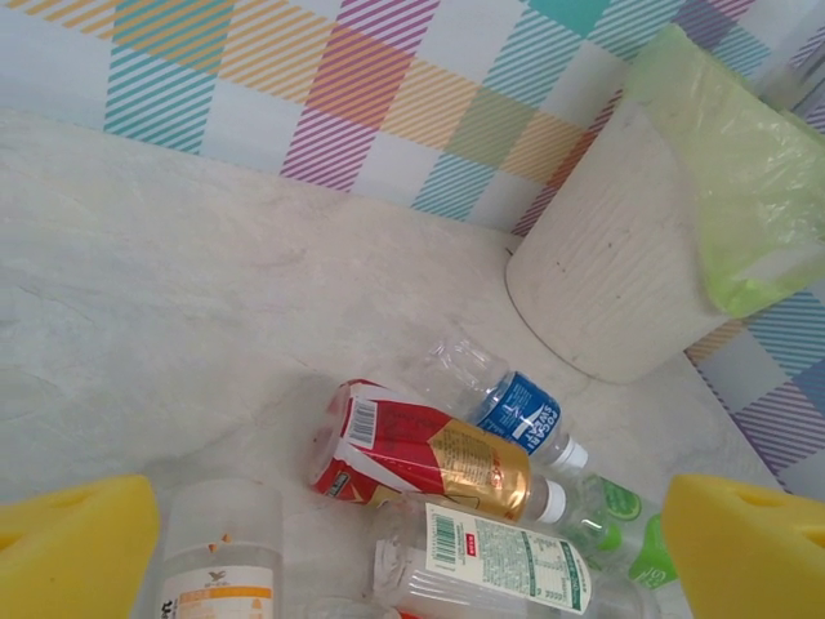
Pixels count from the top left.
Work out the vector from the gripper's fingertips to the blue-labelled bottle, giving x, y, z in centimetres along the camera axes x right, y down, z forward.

(4.7, 1.9, 30.3)

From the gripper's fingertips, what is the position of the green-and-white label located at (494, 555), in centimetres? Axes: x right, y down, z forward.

(4.9, 10.2, 19.0)

